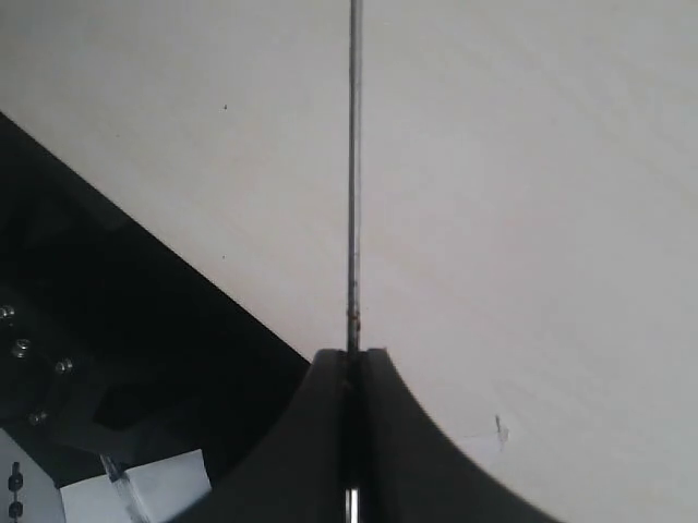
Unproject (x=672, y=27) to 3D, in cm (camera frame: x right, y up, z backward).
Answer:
(13.4, 8.8, -22.3)

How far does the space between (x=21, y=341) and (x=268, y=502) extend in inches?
11.96

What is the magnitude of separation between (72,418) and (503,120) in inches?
11.87

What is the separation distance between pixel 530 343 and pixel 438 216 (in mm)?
74

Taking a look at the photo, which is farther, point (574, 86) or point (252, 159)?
point (252, 159)

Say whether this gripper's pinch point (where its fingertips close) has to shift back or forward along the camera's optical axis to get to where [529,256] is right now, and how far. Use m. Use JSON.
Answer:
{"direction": "forward", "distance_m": 0.130}

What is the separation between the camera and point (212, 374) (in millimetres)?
316

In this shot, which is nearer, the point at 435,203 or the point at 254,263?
the point at 435,203

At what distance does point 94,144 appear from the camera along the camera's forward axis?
1.071ft

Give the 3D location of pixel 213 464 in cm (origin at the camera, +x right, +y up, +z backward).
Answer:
(-10.0, -16.7, -40.3)

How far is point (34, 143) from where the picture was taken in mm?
342

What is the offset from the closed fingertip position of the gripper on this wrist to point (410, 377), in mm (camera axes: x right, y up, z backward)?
(31, -36, -155)

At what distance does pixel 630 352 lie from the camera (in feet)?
0.79

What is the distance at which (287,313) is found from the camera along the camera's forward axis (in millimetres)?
295

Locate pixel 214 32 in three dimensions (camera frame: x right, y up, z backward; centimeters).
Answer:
(-7.2, 11.3, -29.3)

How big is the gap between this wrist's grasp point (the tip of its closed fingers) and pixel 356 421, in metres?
0.01

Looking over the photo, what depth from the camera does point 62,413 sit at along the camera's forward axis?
0.32 meters

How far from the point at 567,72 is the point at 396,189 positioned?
0.09 metres

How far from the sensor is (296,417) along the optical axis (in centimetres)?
8.7

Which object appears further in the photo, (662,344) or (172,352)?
(172,352)

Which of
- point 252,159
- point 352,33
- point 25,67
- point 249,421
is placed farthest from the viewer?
point 249,421

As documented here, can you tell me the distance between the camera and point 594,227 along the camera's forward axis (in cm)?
24.0

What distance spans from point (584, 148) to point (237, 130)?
174 millimetres

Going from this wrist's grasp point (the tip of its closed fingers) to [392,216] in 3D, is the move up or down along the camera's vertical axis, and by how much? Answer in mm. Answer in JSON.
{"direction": "up", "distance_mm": 46}

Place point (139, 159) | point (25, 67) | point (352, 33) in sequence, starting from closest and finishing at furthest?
point (352, 33)
point (139, 159)
point (25, 67)

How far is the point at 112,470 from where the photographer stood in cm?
42.5

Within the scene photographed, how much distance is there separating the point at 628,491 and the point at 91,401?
0.30 metres
